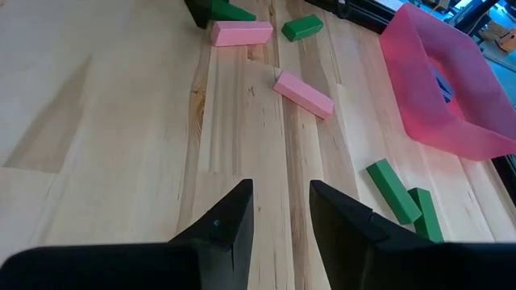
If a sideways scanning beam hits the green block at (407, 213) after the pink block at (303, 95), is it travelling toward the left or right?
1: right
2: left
1: right
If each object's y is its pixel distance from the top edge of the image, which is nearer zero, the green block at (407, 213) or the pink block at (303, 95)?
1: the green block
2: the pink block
2: the pink block
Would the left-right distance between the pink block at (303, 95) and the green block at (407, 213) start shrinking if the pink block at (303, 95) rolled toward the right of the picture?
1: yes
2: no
1: yes
